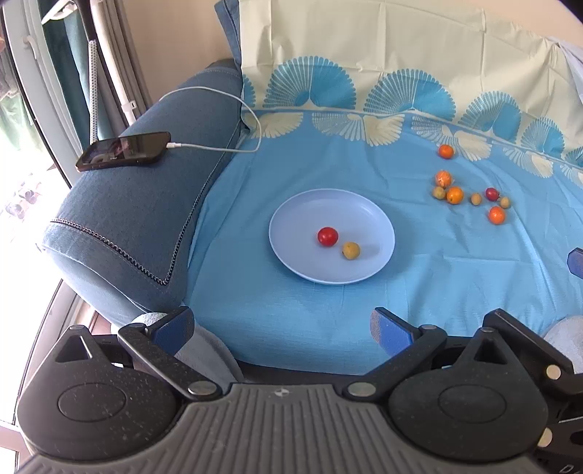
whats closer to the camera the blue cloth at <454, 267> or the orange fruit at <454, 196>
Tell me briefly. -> The blue cloth.
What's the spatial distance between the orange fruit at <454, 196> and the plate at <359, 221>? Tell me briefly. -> About 22.1 cm apart.
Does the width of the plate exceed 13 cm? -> Yes.
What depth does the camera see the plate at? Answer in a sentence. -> The depth is 44.8 cm.
